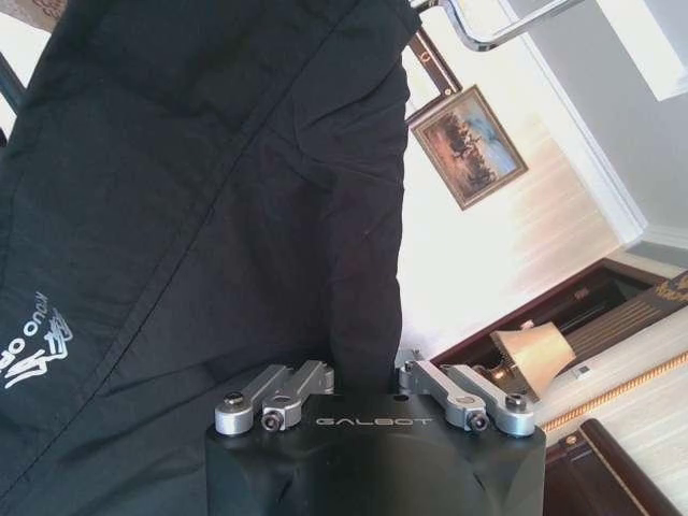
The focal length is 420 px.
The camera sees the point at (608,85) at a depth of 271.1 centimetres.
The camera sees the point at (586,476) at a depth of 169.3 centimetres.
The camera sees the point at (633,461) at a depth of 162.2 centimetres.
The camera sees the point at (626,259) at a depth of 320.8 centimetres.
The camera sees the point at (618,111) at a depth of 279.0 centimetres.
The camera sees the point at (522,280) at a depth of 359.7 centimetres.
